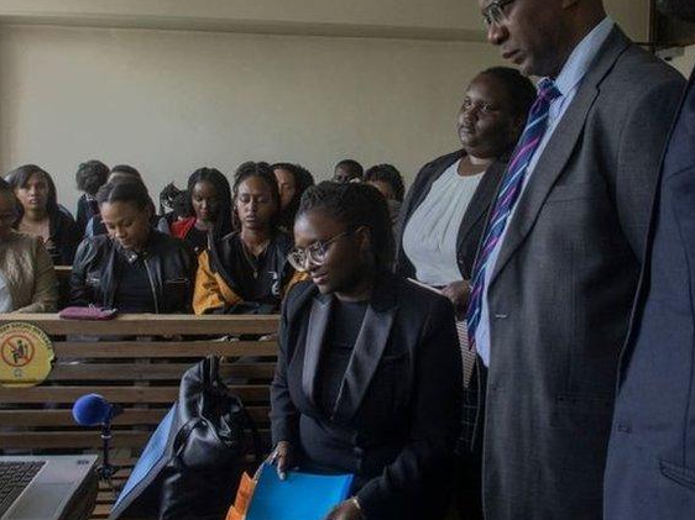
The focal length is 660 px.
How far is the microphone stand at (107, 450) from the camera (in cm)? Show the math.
Edges: (109, 414), (109, 487)
Actual span ≈ 21.1 cm
Apparent span = 487 - 414 = 73 px
Distance from the camera = focal length × actual span / apparent span = 660 × 21.1 / 73 = 190.8 cm
